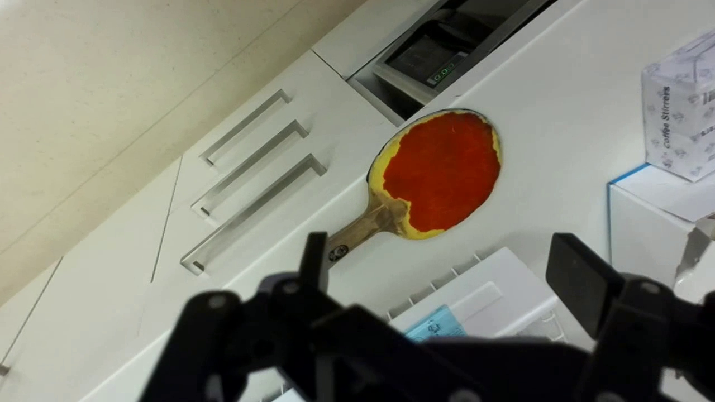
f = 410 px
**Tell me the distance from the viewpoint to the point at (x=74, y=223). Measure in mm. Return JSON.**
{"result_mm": 1527}

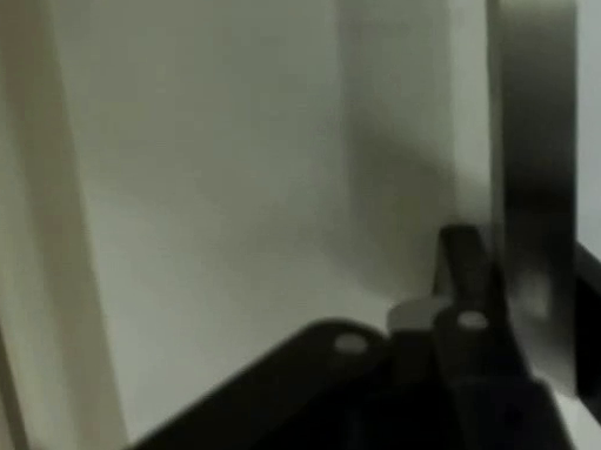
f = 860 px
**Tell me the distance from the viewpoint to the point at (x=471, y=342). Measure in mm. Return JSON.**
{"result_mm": 121}

